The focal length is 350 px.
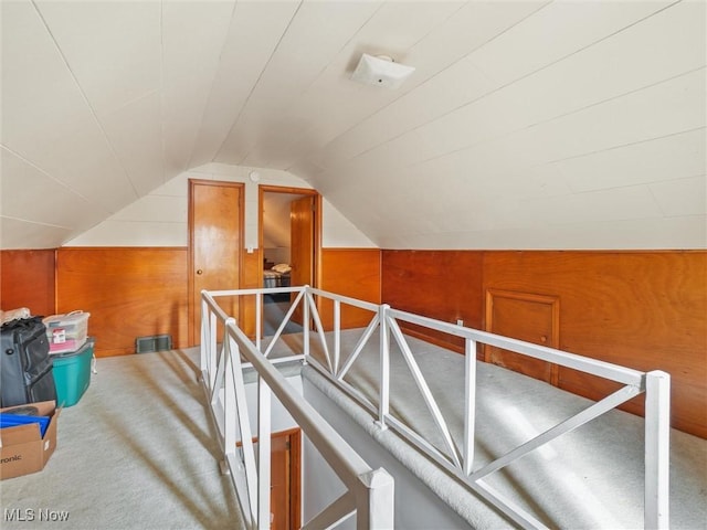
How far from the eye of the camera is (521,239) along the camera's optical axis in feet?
9.54

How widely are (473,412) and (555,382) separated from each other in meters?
1.71

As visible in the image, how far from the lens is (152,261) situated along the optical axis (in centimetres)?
372

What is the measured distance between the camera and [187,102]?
1.90m

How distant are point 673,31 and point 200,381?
3506mm

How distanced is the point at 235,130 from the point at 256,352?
208 cm

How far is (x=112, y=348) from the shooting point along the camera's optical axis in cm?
359

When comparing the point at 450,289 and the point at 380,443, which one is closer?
the point at 380,443

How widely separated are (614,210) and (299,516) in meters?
3.69

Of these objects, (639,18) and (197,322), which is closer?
(639,18)

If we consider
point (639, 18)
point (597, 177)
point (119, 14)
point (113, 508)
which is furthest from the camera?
point (597, 177)

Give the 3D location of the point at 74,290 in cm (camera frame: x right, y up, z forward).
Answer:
(-271, -25, 339)

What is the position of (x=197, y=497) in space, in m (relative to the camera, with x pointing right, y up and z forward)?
(-0.73, -1.09, 1.63)

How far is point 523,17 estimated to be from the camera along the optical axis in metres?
1.42

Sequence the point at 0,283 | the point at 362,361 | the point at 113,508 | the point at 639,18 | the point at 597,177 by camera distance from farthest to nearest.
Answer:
the point at 362,361 → the point at 0,283 → the point at 597,177 → the point at 113,508 → the point at 639,18

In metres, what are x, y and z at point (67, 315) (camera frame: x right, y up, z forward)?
(-2.26, -0.40, 2.76)

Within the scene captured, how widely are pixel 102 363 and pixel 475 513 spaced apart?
11.5ft

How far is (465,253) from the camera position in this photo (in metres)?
3.63

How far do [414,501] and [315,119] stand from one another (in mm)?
2517

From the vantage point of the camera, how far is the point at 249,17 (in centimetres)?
140

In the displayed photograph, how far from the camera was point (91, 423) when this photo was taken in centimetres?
230

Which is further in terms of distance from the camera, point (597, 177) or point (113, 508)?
point (597, 177)

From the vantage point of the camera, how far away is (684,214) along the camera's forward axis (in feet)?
6.29
